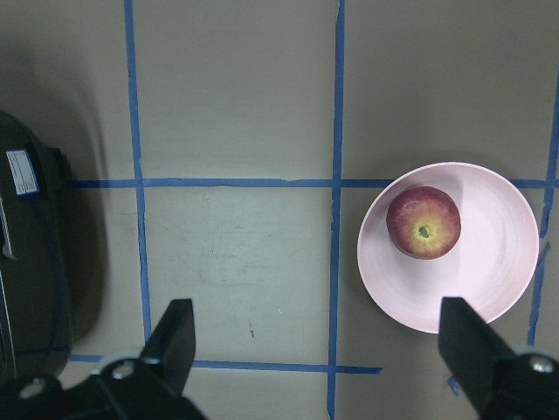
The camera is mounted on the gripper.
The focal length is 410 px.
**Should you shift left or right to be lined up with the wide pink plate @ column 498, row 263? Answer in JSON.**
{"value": "right"}

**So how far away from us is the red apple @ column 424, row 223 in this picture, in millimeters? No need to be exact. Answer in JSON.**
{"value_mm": 411}

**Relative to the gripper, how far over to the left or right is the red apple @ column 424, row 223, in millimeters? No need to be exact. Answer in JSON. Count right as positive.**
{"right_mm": 121}

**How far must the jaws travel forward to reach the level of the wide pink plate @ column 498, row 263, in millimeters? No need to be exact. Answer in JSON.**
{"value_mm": 309}

